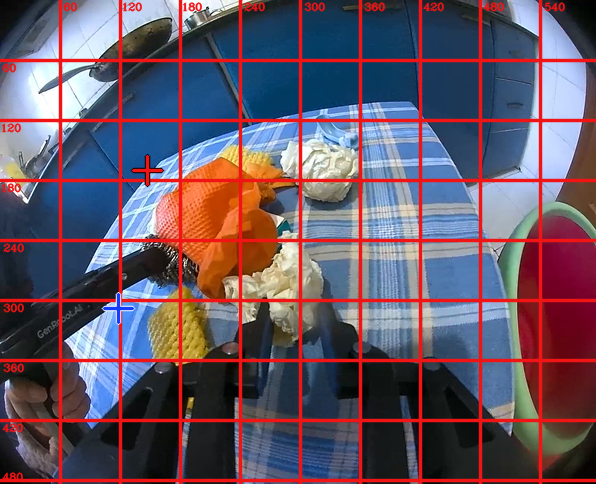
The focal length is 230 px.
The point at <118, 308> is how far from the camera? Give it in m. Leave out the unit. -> 0.20
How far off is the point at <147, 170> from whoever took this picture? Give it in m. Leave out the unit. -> 0.49
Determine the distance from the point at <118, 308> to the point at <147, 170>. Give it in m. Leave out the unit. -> 0.45
